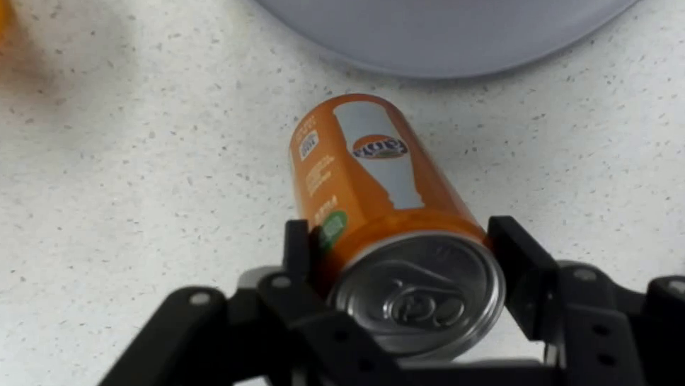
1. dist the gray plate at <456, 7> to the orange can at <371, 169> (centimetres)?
Approximately 11.9cm
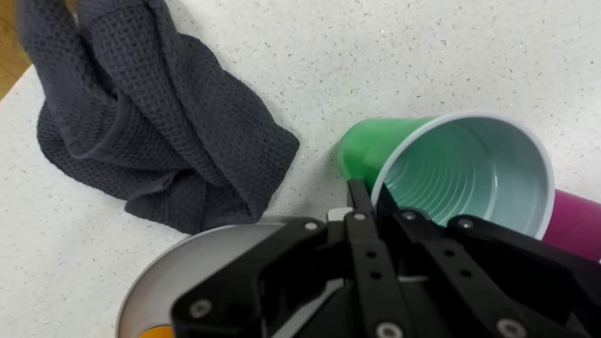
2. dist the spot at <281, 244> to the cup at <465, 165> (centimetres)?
Approximately 13.9cm
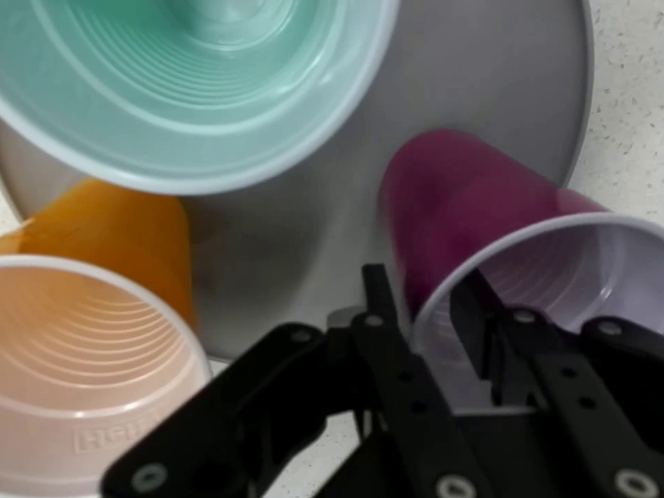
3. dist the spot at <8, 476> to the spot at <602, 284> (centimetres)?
Approximately 21.0cm
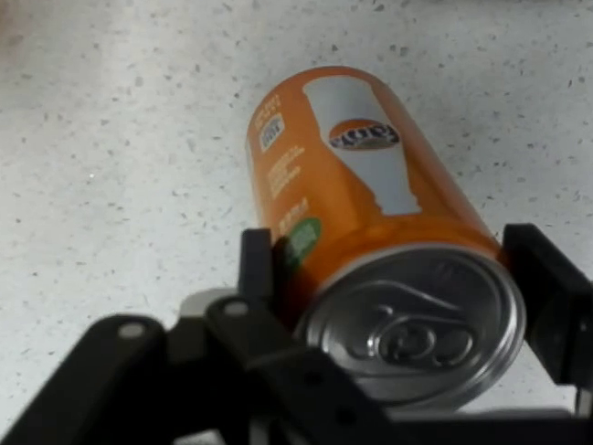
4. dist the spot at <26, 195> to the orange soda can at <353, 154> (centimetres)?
Approximately 14.2cm
